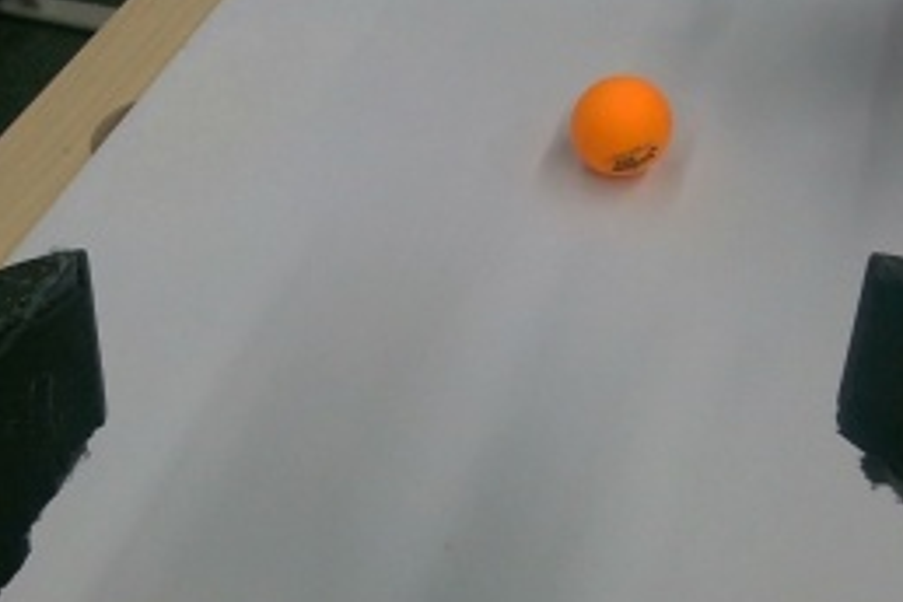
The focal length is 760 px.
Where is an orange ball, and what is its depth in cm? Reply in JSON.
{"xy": [621, 113], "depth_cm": 28.9}
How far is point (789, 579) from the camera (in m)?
0.218
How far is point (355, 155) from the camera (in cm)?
35.3
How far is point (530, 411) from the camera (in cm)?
26.3
